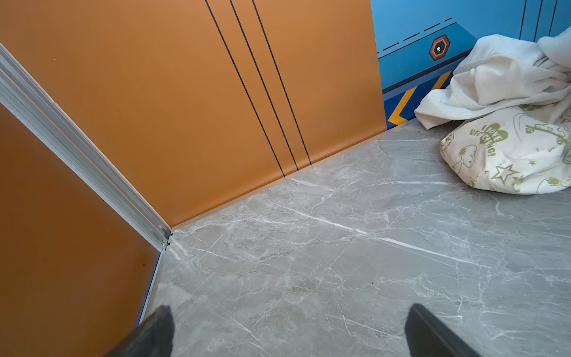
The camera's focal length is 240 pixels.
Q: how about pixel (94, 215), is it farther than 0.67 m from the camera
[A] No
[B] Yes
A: A
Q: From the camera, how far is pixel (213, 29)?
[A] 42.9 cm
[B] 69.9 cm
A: A
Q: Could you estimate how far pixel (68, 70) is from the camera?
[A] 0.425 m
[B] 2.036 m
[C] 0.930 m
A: A
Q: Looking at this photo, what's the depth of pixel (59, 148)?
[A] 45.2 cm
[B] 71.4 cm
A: A
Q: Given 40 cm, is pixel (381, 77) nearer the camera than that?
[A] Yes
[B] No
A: B
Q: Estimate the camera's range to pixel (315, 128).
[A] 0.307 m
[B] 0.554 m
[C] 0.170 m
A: B
